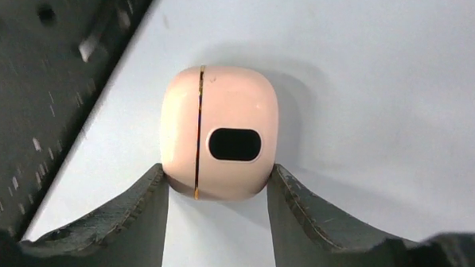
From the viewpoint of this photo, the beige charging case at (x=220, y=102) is 12.1cm away.
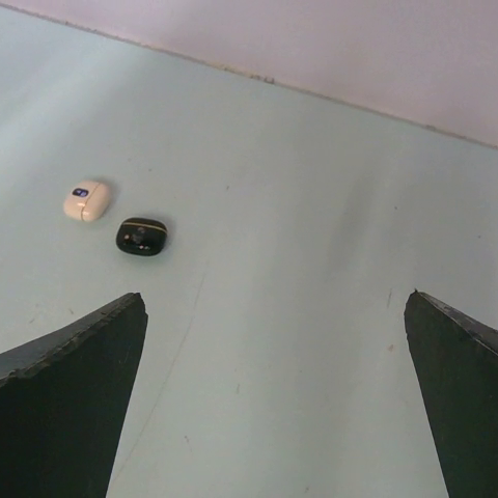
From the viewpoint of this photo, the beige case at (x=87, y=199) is 51.5cm away.
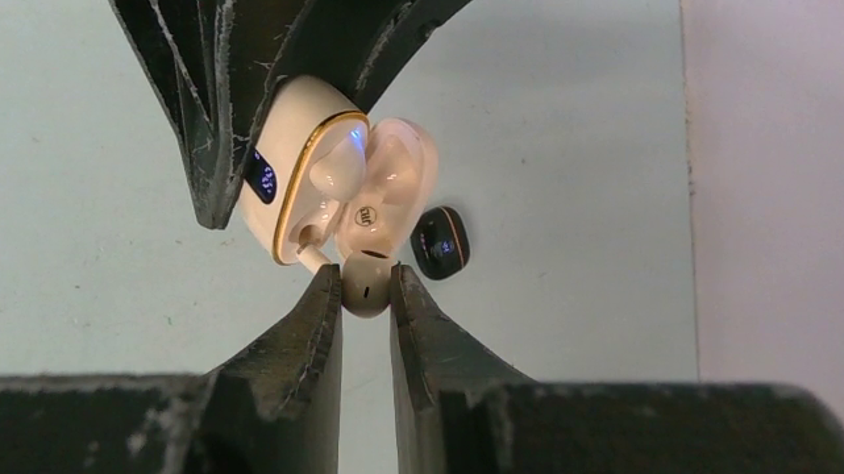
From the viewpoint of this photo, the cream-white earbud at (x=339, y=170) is 14.2cm away.
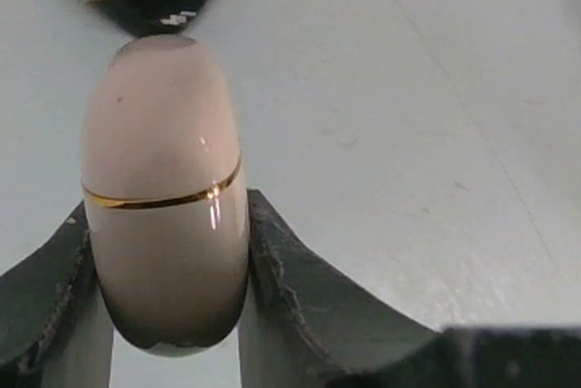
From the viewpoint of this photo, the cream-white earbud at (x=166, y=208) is 9.1cm away.
